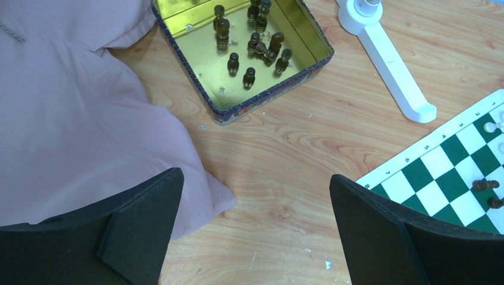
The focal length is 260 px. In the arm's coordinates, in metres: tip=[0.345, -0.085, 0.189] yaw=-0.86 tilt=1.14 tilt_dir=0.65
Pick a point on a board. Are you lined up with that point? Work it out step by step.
Board: at (451, 178)
Spot straight below the gripper: (236, 196)
Offset right in the image ≈ 0.304 m
Offset up in the image ≈ 0.033 m
Image right, in the arm's axes = (cos(yaw), sin(yaw)) = (cos(-0.86), sin(-0.86)) = (0.652, -0.758)
Image up, in the arm's axes = (-sin(yaw), cos(yaw)) = (0.758, 0.652)
Move = offset right × image right + offset up × image up = 0.304 × (0.652, -0.758) + 0.033 × (0.758, 0.652) = (0.223, -0.209) m
New position = tip + move = (0.345, -0.085) + (0.223, -0.209) = (0.568, -0.294) m
Length of the move = √(0.223² + (-0.209)²) = 0.306 m
Lined up (within 0.02 m)? 0.306 ≥ 0.02, so no
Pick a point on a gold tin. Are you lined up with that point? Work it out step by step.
Gold tin: at (208, 65)
Spot straight below the gripper: (236, 196)
Offset right in the image ≈ -0.047 m
Offset up in the image ≈ 0.172 m
Image right, in the arm's axes = (cos(yaw), sin(yaw)) = (cos(-0.86), sin(-0.86)) = (0.652, -0.758)
Image up, in the arm's axes = (-sin(yaw), cos(yaw)) = (0.758, 0.652)
Move = offset right × image right + offset up × image up = -0.047 × (0.652, -0.758) + 0.172 × (0.758, 0.652) = (0.100, 0.148) m
New position = tip + move = (0.345, -0.085) + (0.100, 0.148) = (0.445, 0.063) m
Length of the move = √(0.100² + 0.148²) = 0.179 m
Lined up (within 0.02 m)? 0.179 ≥ 0.02, so no
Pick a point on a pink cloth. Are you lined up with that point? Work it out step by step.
Pink cloth: at (72, 119)
Spot straight below the gripper: (236, 196)
Offset right in the image ≈ -0.144 m
Offset up in the image ≈ 0.050 m
Image right, in the arm's axes = (cos(yaw), sin(yaw)) = (cos(-0.86), sin(-0.86)) = (0.652, -0.758)
Image up, in the arm's axes = (-sin(yaw), cos(yaw)) = (0.758, 0.652)
Move = offset right × image right + offset up × image up = -0.144 × (0.652, -0.758) + 0.050 × (0.758, 0.652) = (-0.056, 0.142) m
New position = tip + move = (0.345, -0.085) + (-0.056, 0.142) = (0.289, 0.057) m
Length of the move = √((-0.056)² + 0.142²) = 0.153 m
Lined up (within 0.02 m)? 0.153 ≥ 0.02, so no
